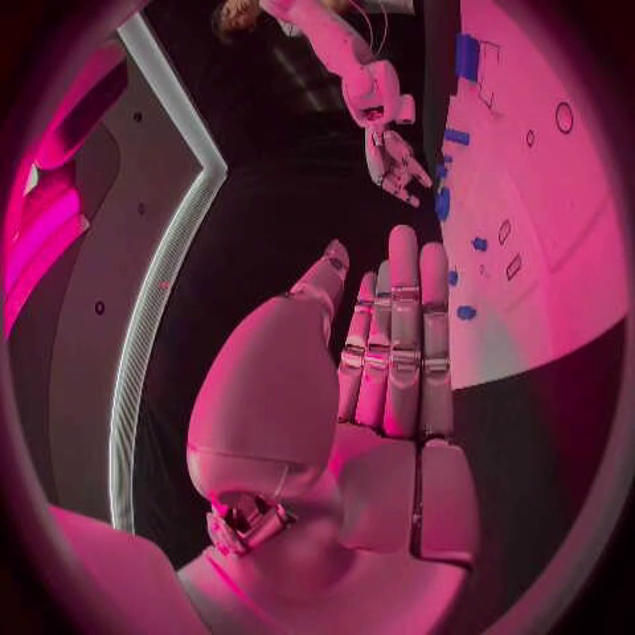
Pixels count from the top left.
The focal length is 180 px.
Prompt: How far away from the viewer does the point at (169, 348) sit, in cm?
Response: 93.4 centimetres

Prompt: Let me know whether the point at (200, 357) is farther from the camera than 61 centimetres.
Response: yes

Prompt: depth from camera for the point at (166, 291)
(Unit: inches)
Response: 41.8 inches

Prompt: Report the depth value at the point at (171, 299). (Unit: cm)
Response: 107.6 centimetres

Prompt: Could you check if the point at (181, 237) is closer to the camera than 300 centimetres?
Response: yes

